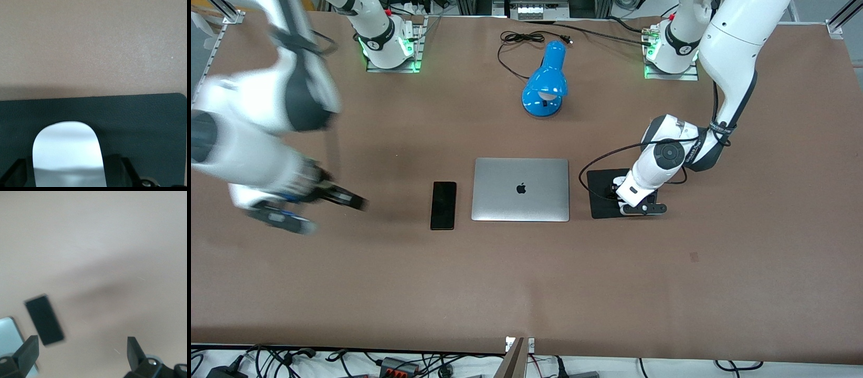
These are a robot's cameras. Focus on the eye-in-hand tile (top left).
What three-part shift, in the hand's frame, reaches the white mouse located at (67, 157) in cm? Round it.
0 centimeters to the left; 1 centimeter up; 2 centimeters back

